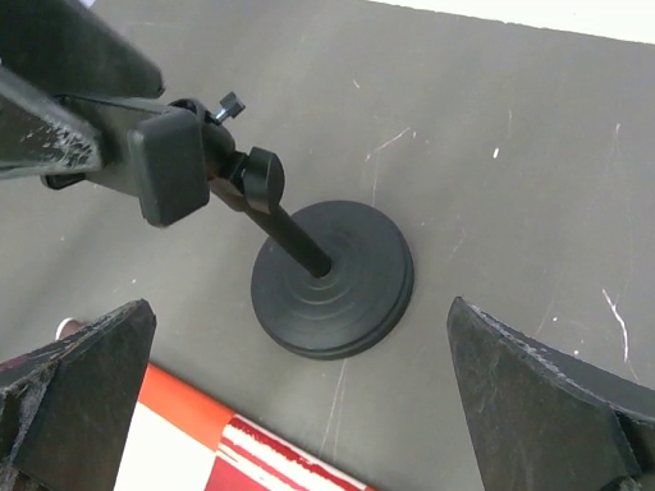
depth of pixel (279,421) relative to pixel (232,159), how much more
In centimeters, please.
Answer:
10.3 cm
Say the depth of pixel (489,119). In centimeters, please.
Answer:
36.4 cm
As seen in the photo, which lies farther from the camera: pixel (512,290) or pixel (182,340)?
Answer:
Pixel (182,340)
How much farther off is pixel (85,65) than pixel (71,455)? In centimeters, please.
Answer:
13.3 cm
